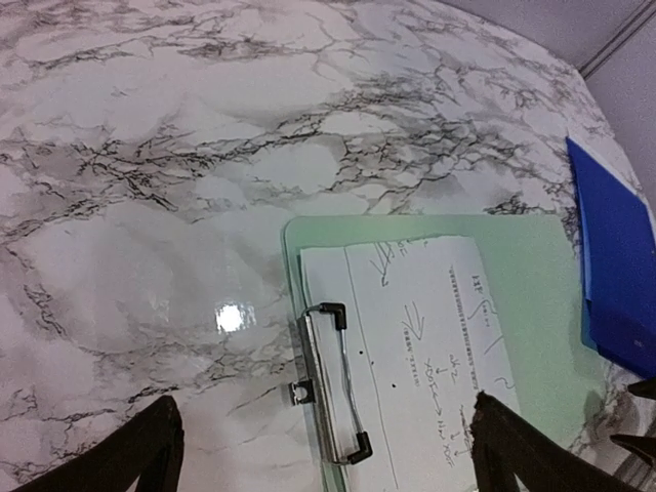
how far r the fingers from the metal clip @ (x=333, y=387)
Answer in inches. 4.2 in
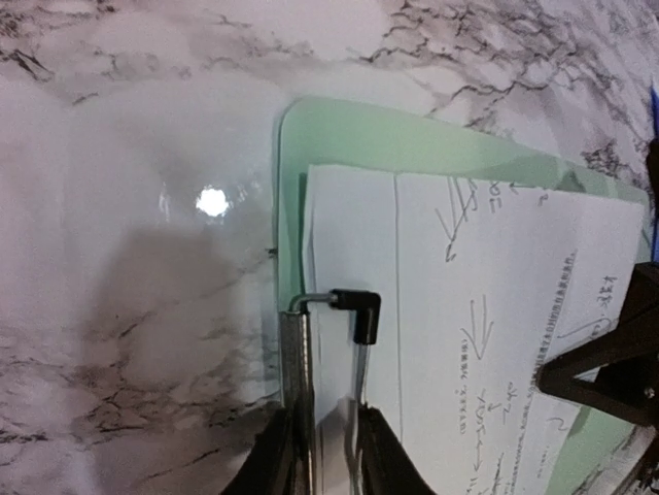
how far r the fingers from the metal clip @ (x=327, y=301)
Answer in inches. 1.4 in
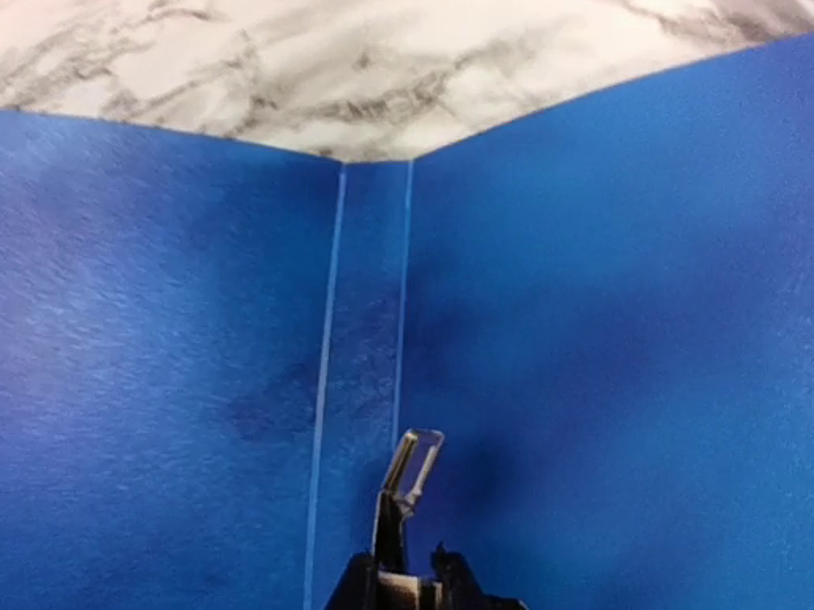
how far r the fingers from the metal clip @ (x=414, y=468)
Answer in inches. 1.1 in
